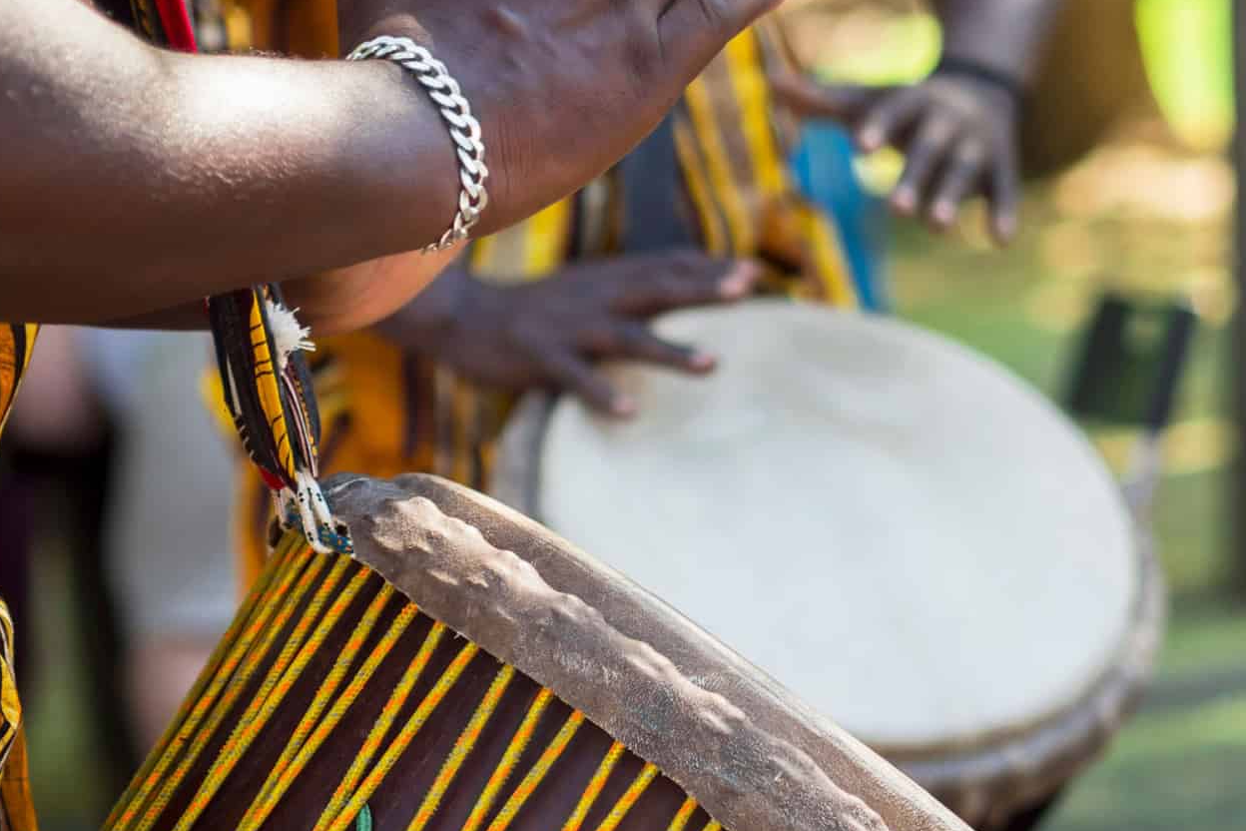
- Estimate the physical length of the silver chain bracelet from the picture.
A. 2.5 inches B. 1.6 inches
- A.
